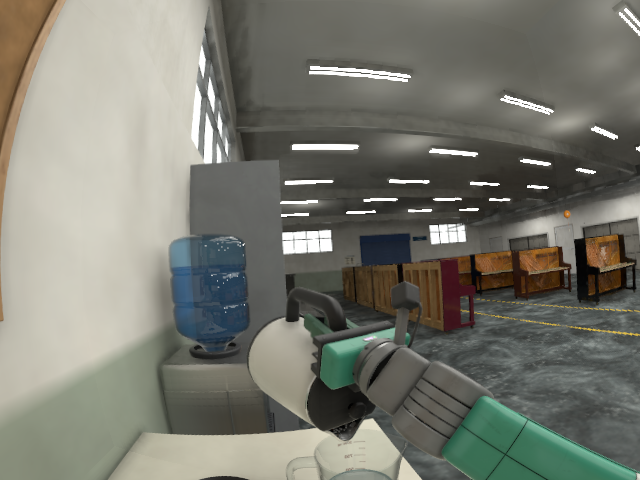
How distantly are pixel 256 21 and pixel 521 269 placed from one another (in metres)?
7.225

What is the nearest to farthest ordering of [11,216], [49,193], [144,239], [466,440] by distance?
[466,440] < [11,216] < [49,193] < [144,239]

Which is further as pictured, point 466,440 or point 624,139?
point 624,139

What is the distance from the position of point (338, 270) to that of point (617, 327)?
11836 millimetres

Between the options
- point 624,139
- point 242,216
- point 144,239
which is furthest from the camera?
point 624,139

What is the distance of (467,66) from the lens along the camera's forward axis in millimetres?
3007

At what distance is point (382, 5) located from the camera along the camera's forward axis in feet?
7.011

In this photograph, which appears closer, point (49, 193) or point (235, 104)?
point (49, 193)

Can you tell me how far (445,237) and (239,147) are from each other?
44.013 ft

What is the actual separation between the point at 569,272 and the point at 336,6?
25.417ft

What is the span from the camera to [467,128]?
459.9 centimetres

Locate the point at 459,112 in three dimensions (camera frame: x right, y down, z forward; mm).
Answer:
(2232, -2040, 4237)

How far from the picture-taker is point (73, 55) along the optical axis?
1.201 ft

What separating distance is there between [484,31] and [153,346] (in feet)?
12.080

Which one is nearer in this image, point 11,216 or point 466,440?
point 466,440

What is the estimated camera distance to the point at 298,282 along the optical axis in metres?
13.650

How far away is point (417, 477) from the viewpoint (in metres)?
0.414

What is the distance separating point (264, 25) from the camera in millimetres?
2337

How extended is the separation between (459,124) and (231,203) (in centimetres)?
459.1

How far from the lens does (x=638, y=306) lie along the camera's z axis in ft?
10.078

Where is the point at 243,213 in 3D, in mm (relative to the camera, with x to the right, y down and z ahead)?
(-366, -127, 1423)

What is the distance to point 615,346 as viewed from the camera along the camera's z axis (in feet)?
7.020

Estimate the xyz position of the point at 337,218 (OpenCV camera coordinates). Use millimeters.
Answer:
(776, -953, 13476)
